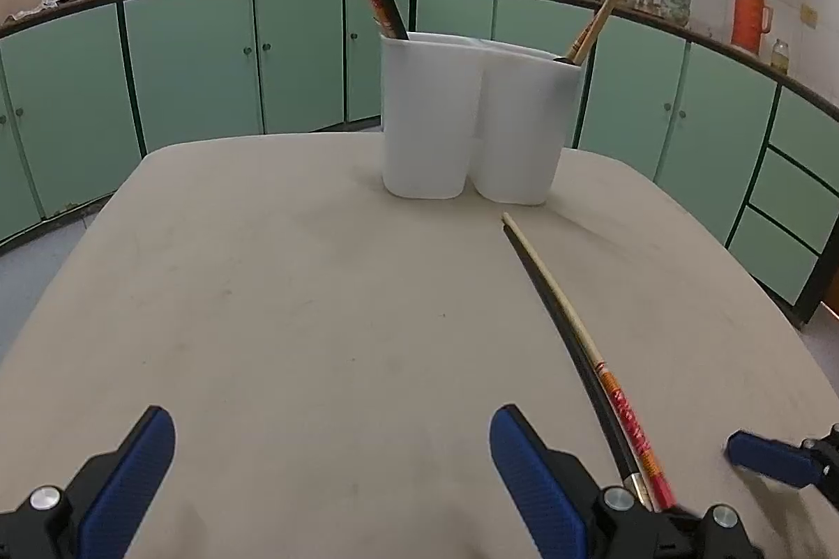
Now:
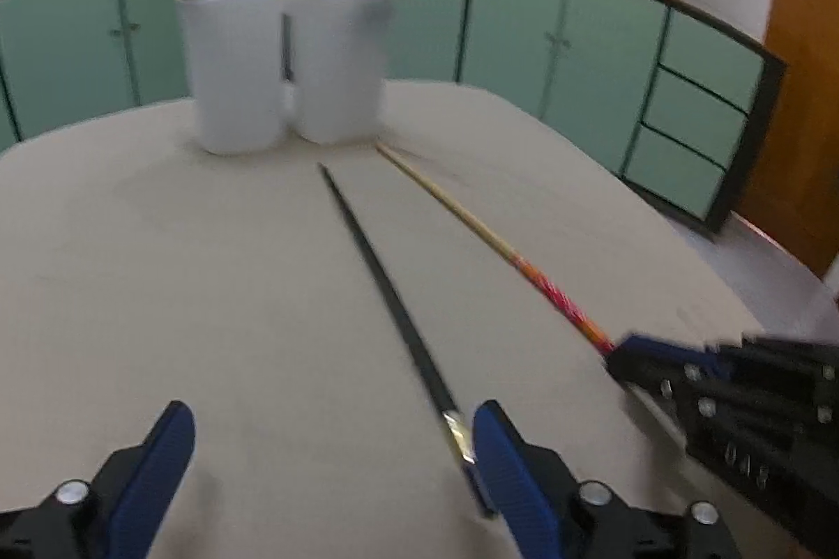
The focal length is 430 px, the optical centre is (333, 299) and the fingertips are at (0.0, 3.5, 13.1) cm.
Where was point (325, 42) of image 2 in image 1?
[516, 104]
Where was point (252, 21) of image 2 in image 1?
[455, 72]
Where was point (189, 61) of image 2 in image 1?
[383, 99]
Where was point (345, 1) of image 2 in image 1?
[540, 68]
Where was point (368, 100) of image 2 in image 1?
[549, 167]
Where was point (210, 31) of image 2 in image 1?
[413, 74]
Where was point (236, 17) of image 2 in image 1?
[440, 65]
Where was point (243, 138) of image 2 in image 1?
[429, 185]
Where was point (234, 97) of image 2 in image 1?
[428, 144]
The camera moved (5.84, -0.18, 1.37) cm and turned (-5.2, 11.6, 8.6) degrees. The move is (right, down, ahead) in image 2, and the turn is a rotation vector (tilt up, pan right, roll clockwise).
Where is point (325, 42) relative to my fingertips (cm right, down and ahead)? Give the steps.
Match in image 1: (516, 104)
Lens distortion: too large to triangulate
Depth ≈ 25.4 cm
Right of the camera ≈ -0.6 cm
Down from the camera ≈ -17.4 cm
From the fingertips = (right, down, depth) - fingertips = (-0.6, -17.4, 25.4) - (0.0, 3.5, 13.1) = (-0.6, -20.9, 12.3) cm
Between the fingers? no
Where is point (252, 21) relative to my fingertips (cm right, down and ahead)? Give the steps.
Match in image 1: (455, 72)
Lens distortion: too large to triangulate
Depth ≈ 23.0 cm
Right of the camera ≈ -5.2 cm
Down from the camera ≈ -17.9 cm
From the fingertips = (right, down, depth) - fingertips = (-5.2, -17.9, 23.0) - (0.0, 3.5, 13.1) = (-5.2, -21.4, 9.9) cm
Between the fingers? no
